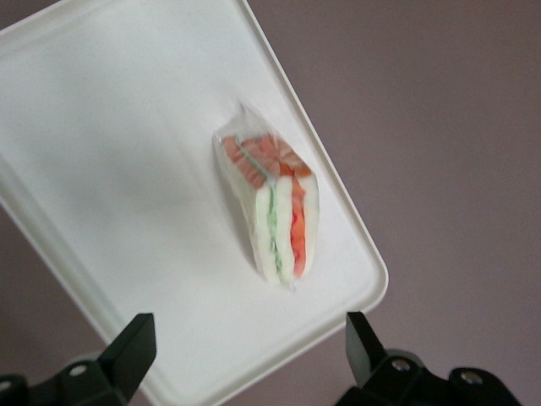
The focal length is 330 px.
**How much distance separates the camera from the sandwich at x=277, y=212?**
24.1cm

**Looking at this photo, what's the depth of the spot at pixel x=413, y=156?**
33.8cm

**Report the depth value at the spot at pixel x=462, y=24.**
33.0cm

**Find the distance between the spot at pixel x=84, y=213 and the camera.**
29.3cm

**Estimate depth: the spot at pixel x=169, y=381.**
32.4cm

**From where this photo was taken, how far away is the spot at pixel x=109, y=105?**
28.6cm

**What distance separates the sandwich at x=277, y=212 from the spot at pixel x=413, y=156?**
18.2cm

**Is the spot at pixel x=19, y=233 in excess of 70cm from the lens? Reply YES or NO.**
NO

